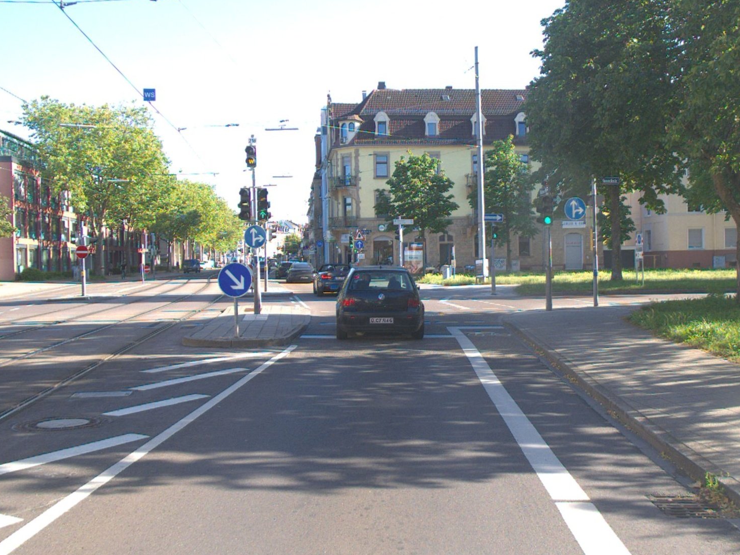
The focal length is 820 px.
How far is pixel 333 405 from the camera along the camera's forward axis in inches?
343

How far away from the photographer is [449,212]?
2385 inches

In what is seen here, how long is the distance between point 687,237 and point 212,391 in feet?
241

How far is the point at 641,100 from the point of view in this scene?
15.4 m

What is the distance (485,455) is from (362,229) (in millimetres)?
56748

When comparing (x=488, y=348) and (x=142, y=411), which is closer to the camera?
(x=142, y=411)

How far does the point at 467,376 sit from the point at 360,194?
63766mm

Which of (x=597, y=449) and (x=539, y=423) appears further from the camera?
(x=539, y=423)

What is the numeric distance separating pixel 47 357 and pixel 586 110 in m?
13.2

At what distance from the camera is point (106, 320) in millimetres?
21822

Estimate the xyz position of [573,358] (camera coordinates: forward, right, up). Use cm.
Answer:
(1185, 299, -113)

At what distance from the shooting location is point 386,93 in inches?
3042

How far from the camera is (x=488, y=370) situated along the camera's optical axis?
11.2 metres

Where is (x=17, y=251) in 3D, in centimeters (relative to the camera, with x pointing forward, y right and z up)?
(7566, -3164, 227)

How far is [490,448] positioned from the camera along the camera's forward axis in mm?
6750

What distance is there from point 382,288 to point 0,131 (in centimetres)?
7123

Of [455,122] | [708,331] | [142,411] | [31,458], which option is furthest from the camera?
[455,122]

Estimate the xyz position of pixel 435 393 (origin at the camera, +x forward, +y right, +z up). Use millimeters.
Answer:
(9428, 754, -1282)

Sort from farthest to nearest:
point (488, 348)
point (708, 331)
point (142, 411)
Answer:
point (488, 348) > point (708, 331) > point (142, 411)

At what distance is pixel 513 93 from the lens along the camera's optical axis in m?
77.9

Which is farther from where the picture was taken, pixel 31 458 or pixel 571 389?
pixel 571 389

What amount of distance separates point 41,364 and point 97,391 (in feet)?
10.2

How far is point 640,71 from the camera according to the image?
1551 centimetres
